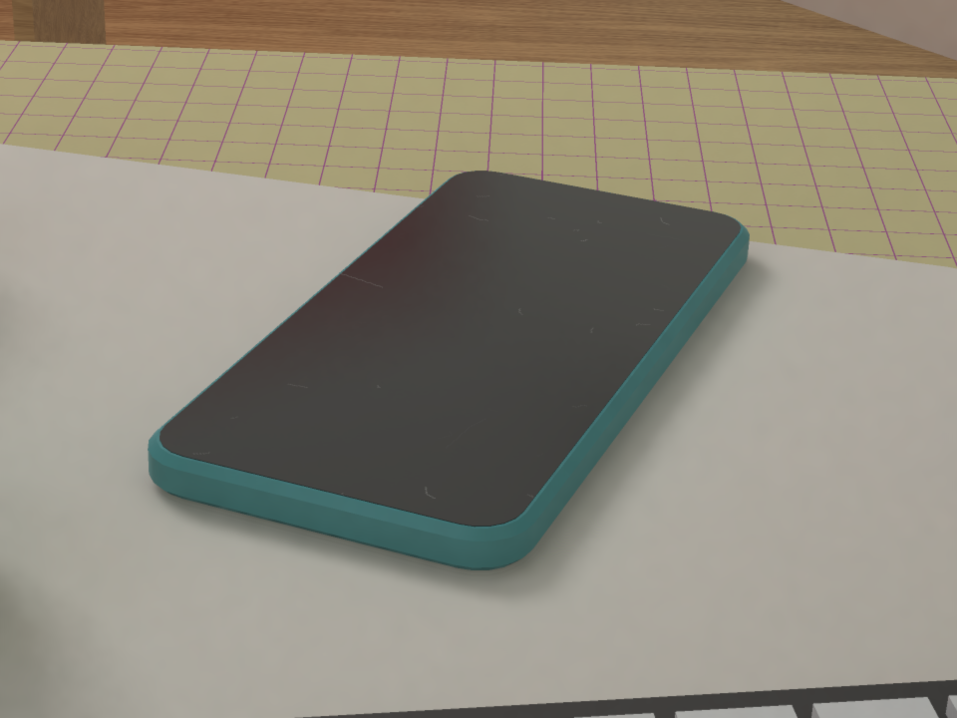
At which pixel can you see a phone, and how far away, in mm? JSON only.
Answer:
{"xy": [457, 370], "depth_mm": 385}

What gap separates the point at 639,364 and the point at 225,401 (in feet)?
0.25

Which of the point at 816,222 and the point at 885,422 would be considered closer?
the point at 885,422

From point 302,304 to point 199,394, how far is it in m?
0.04

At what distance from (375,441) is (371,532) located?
0.02 metres

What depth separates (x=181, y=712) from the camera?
30.5 cm

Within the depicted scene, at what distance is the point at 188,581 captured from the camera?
335mm

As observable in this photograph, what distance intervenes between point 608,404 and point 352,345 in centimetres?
5.1

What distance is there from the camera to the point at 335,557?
0.34m

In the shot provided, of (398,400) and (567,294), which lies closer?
(398,400)

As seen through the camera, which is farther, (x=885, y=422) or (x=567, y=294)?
(x=567, y=294)

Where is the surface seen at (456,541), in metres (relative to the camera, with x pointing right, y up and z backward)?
(-0.004, -0.029, -0.337)

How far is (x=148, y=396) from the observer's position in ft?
1.28

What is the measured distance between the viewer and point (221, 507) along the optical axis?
354 millimetres

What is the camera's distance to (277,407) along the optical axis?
37.1 centimetres

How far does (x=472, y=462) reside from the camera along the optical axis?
35.6cm

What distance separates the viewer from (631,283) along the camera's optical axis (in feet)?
1.38

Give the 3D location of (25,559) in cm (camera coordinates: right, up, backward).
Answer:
(-7.3, -3.2, -33.9)
